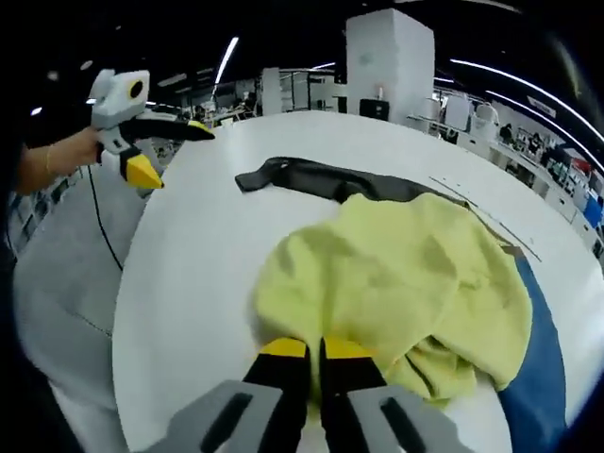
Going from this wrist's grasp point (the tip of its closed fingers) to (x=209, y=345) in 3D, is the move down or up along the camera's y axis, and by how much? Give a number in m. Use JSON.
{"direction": "down", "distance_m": 0.026}

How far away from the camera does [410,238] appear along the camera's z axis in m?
0.186

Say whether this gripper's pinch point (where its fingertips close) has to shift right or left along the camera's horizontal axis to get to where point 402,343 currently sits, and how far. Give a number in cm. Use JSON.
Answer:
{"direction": "right", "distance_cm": 4.3}

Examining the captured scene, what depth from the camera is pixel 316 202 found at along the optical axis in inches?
10.69

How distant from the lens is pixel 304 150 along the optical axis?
467 mm

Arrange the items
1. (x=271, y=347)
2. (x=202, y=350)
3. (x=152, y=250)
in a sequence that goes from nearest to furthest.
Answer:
(x=271, y=347) → (x=202, y=350) → (x=152, y=250)

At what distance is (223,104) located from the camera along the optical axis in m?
4.405

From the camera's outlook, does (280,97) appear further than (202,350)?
Yes

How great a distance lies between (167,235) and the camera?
23.6cm

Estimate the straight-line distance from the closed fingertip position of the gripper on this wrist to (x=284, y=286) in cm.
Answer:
3.9

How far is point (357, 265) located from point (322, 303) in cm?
3.7

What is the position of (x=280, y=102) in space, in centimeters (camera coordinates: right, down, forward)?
(-92.8, -438.1, 503.5)

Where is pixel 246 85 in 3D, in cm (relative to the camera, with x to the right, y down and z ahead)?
(-190.4, -470.9, 434.3)

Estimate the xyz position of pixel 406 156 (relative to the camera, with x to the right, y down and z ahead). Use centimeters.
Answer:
(24.9, -22.6, 44.2)

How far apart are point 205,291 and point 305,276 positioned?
10.2cm

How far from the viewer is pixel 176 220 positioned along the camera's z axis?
0.264 m

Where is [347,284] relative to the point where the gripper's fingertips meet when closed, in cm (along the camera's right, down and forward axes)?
(1.4, -2.8, 0.2)

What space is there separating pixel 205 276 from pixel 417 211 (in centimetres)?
25.7

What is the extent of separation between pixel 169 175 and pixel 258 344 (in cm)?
57.9

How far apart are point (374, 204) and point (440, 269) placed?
0.411 ft

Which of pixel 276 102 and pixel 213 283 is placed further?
pixel 276 102

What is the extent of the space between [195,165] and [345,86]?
3176mm

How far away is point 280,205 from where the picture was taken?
0.271 m

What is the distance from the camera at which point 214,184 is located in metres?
0.349

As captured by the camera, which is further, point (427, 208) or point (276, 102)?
point (276, 102)

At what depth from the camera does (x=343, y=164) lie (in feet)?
1.251

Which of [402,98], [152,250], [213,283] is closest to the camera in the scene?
[213,283]
